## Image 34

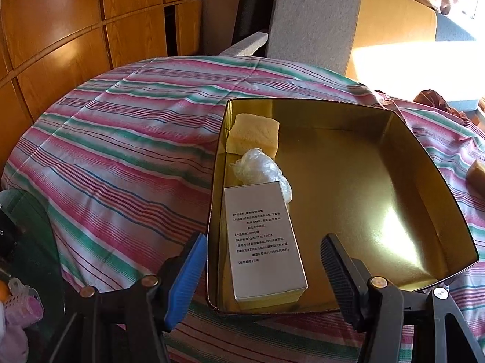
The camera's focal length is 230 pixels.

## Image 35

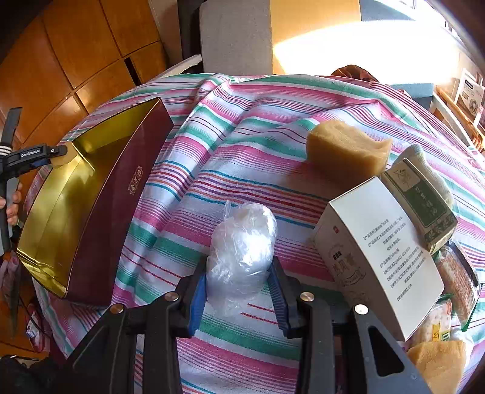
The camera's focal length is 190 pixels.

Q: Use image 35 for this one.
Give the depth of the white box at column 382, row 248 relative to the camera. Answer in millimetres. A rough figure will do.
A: 78 millimeters
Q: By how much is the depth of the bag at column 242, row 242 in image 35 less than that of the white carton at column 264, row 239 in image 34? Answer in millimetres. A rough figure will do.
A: 61 millimeters
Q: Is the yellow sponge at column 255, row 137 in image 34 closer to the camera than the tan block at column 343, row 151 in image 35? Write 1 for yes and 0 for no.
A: 0
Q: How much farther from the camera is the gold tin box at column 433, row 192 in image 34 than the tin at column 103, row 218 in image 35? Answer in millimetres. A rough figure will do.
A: 107 millimeters
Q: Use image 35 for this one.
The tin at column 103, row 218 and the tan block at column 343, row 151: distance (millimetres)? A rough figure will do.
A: 209 millimeters
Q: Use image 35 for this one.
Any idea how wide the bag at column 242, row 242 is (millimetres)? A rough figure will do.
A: 36 millimeters
